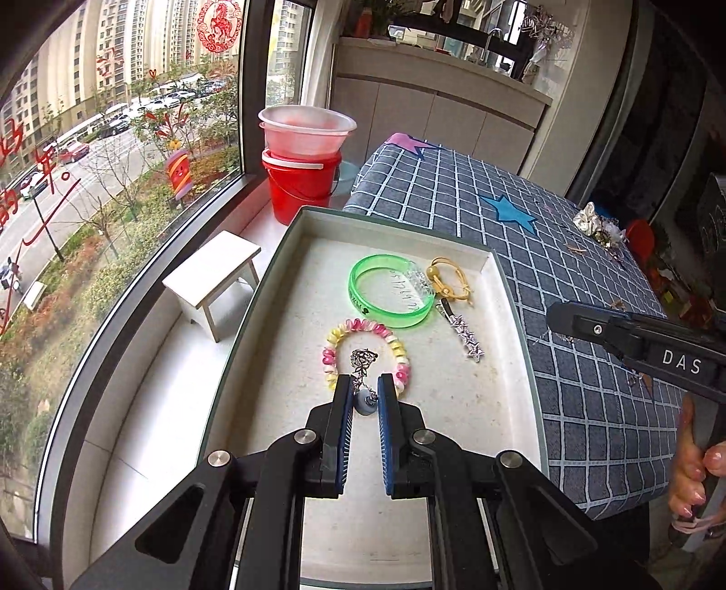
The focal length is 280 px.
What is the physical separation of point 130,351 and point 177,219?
462 millimetres

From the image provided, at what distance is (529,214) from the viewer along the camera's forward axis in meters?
0.448

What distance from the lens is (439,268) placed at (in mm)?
280

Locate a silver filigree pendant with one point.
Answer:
(363,363)

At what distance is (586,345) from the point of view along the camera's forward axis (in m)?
0.259

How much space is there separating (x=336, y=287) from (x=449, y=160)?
0.483m

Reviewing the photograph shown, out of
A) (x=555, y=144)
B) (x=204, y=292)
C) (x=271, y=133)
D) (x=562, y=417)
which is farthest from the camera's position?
(x=555, y=144)

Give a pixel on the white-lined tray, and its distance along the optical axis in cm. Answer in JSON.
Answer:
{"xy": [476, 408], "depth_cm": 19.0}

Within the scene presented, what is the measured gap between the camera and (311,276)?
0.807ft

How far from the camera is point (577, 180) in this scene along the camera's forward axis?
3.572 ft

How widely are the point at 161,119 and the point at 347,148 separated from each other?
42.94 inches

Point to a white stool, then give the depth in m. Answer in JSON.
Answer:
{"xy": [213, 277], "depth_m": 0.691}

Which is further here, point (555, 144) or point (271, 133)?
point (555, 144)

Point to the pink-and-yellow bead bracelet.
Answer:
[332,343]

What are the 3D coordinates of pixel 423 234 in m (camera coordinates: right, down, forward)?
(0.057, -0.077, 0.273)

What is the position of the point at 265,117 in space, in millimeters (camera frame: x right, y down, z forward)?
(-386, -739, 833)

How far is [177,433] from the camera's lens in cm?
57.8

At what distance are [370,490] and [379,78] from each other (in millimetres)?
1565

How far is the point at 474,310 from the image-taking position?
0.254m

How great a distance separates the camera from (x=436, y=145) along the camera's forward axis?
1.999 feet

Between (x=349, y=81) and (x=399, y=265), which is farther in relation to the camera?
(x=349, y=81)
